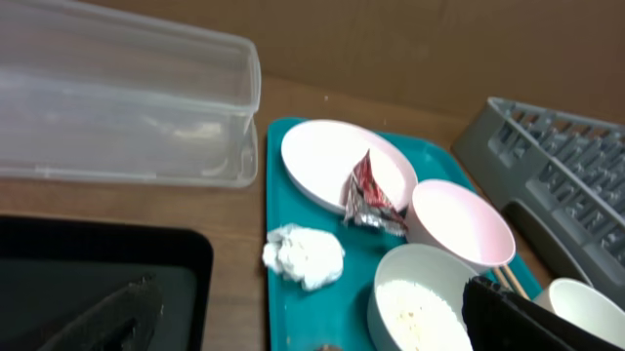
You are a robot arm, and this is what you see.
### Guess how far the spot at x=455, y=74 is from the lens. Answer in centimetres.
around 63.9 cm

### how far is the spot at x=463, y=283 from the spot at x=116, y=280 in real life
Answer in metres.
around 0.302 m

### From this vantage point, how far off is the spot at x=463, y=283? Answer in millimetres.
around 299 mm

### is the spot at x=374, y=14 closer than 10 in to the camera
no

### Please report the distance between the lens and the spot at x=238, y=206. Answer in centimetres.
around 34.2 cm

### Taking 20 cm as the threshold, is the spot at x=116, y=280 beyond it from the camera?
yes

